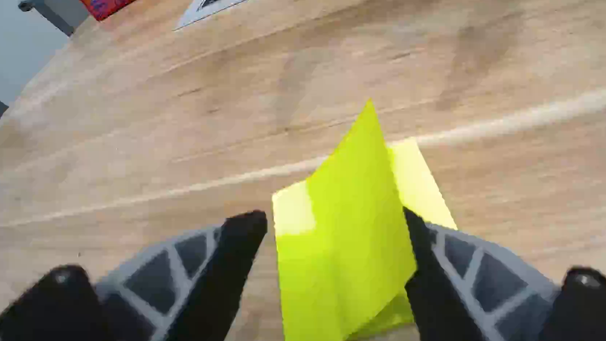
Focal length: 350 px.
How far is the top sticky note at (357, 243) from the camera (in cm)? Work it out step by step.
Actual span ≈ 8.6 cm
Endpoints: (282, 319), (429, 171)
Span in the image = sqrt((429 - 282)^2 + (319 - 171)^2) = 209 px
Depth = focal length * actual span / span in the image = 350 * 8.6 / 209 = 14.4 cm
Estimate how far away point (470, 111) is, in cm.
17.3
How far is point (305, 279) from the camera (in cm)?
14.0
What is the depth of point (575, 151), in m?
0.137
